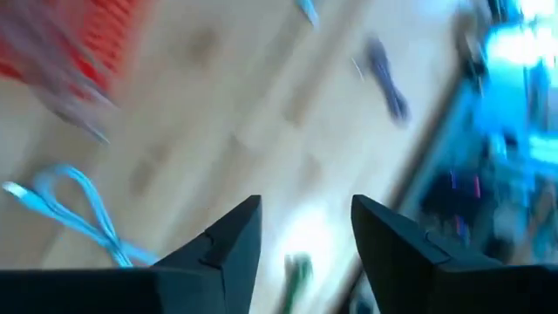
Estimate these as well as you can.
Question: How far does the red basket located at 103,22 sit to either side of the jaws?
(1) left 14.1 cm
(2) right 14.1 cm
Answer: (1)

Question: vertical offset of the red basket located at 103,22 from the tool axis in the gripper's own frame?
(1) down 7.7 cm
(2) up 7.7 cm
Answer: (2)

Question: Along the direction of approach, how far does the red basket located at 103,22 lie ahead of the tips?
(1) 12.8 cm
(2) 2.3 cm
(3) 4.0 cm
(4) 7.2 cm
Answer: (1)

